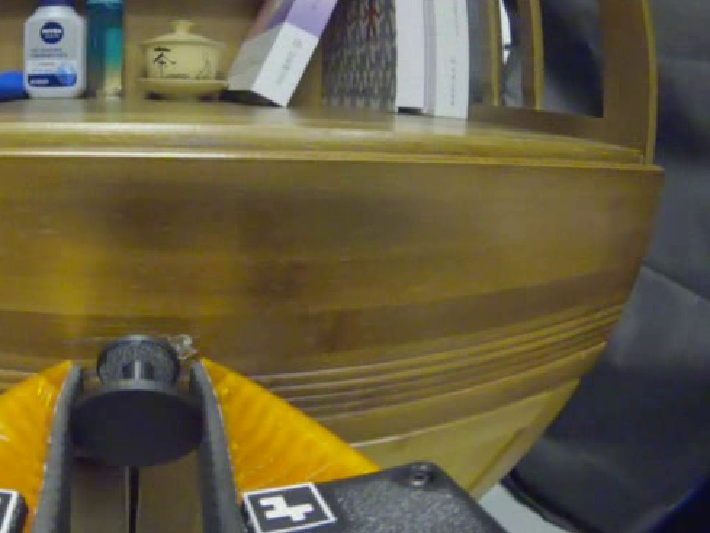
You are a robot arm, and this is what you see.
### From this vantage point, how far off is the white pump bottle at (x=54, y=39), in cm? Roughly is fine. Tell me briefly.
The camera sees the white pump bottle at (x=54, y=39) at a depth of 31 cm.

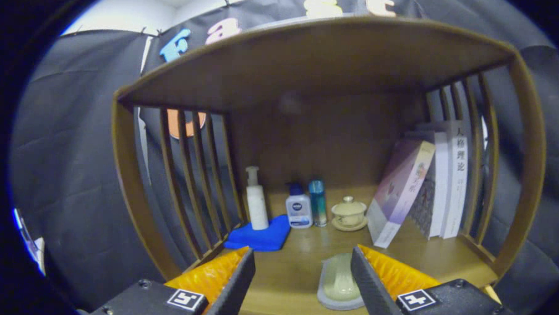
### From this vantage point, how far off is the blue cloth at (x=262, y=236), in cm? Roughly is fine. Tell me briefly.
The camera sees the blue cloth at (x=262, y=236) at a depth of 42 cm.

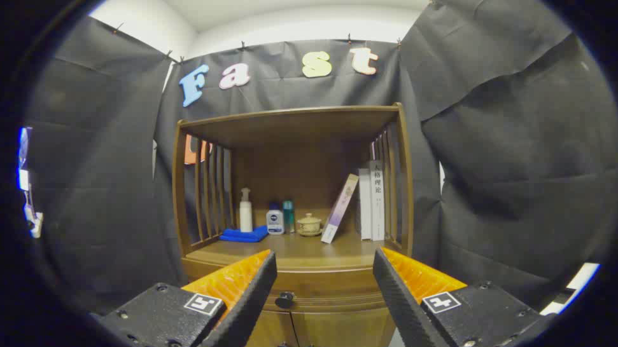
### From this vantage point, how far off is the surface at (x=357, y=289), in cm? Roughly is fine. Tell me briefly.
The camera sees the surface at (x=357, y=289) at a depth of 37 cm.

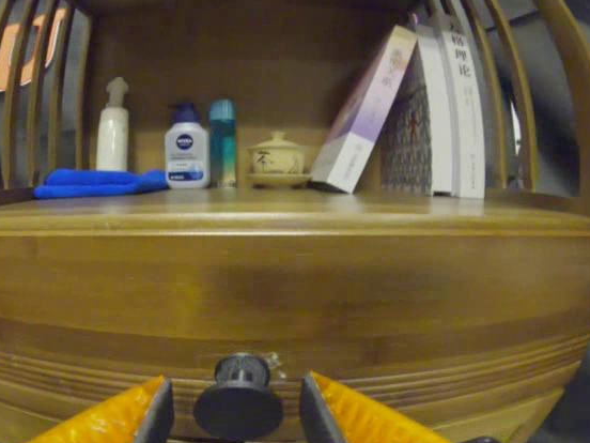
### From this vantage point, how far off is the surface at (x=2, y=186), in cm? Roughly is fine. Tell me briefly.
The camera sees the surface at (x=2, y=186) at a depth of 28 cm.

